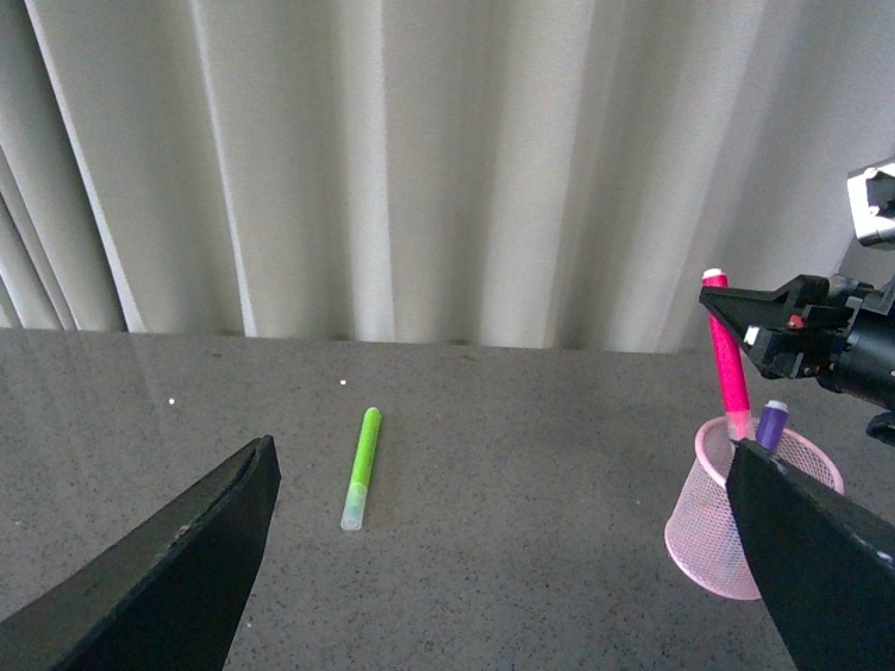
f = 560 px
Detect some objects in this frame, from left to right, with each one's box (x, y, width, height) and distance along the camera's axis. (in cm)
white curtain: [0, 0, 895, 351], 55.6 cm
green marker: [341, 407, 41, 124], 43.2 cm
purple marker: [757, 400, 32, 53], 38.5 cm

